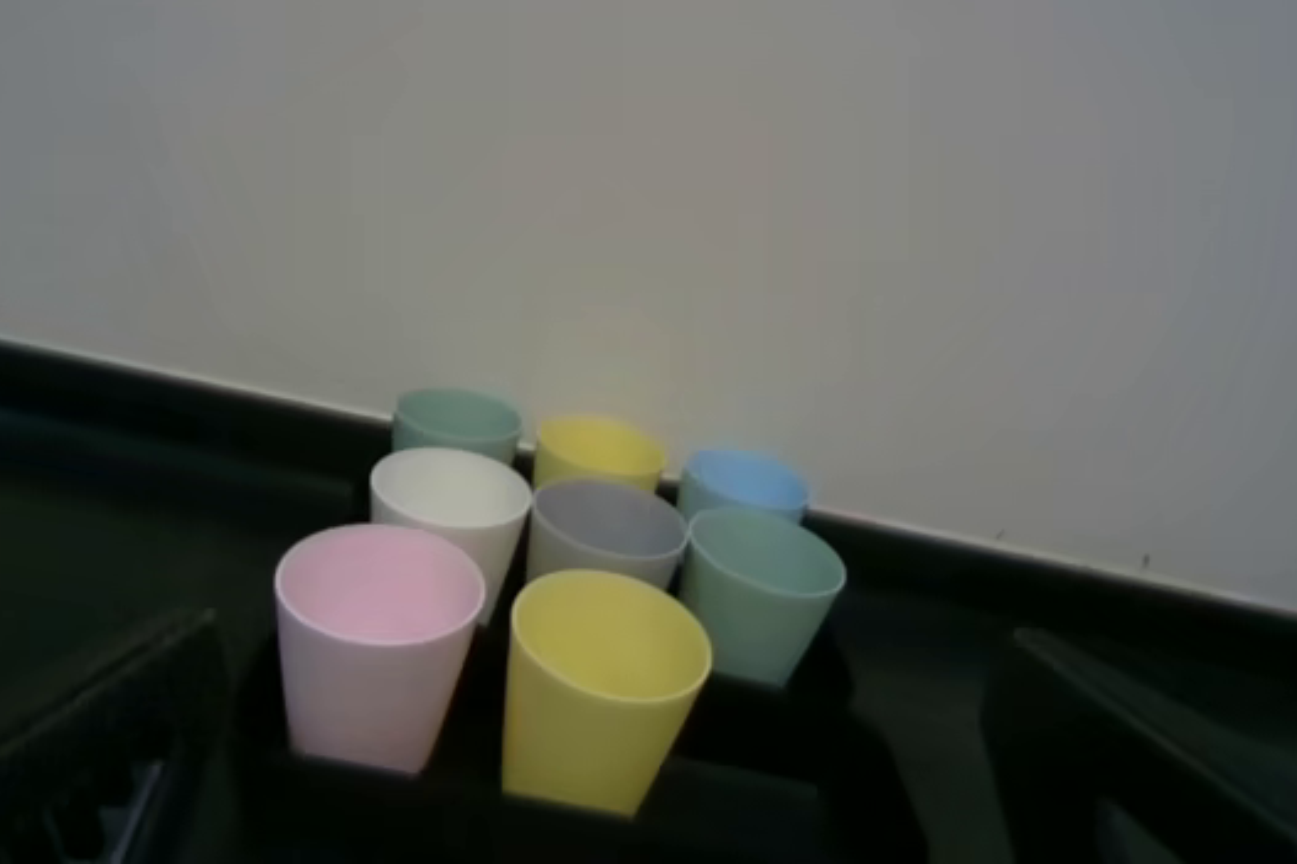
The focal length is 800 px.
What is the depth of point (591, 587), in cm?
34.3
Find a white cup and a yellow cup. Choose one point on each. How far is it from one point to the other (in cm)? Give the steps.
White cup: at (446, 491), depth ~ 41.7 cm
Yellow cup: at (611, 646), depth ~ 34.7 cm
Offset across the image ~ 10.3 cm
Depth offset = 41.7 - 34.7 = 7.0 cm
Straight-line distance = sqrt(offset across the image**2 + depth offset**2) = sqrt(10.3**2 + 7.0**2) = 12.5 cm
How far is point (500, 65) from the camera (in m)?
0.479
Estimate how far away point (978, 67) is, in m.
0.467
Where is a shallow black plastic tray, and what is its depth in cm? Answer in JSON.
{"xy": [774, 791], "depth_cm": 36.3}
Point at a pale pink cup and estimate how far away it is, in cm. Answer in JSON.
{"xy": [380, 589], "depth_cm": 34.5}
